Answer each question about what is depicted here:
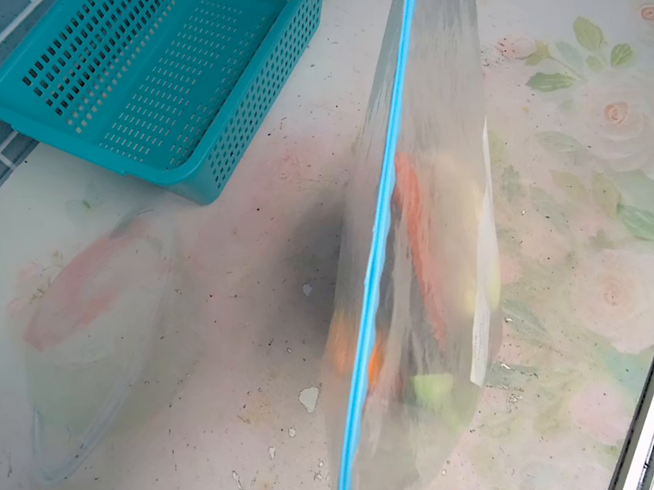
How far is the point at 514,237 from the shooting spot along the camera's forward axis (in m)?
0.43

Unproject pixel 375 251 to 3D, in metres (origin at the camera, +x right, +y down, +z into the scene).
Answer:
(0.011, 0.002, 0.097)

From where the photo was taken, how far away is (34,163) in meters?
0.55

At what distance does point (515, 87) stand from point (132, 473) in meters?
0.55

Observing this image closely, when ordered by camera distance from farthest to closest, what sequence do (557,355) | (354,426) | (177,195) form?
(177,195)
(557,355)
(354,426)

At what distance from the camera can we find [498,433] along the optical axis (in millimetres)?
364

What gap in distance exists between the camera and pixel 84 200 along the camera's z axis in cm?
52.2

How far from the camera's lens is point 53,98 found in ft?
1.68

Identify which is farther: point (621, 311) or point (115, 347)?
point (115, 347)

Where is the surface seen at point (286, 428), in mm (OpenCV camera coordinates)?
(-36, 157, 389)

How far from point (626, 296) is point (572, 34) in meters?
0.31

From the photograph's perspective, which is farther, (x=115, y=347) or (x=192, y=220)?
(x=192, y=220)

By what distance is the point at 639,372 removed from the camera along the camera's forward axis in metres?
0.37

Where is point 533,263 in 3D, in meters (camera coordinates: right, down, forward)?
(0.203, 0.019, 0.421)

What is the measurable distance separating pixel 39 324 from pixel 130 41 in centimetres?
34.3

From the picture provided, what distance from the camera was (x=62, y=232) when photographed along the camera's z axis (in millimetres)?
508

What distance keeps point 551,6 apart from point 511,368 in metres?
0.43

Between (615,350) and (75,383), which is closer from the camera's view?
(615,350)

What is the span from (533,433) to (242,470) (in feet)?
0.84

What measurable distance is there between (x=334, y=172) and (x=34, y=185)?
364 millimetres

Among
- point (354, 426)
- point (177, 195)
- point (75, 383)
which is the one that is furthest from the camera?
point (177, 195)

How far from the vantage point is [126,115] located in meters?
0.56

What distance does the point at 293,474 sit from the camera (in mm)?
373
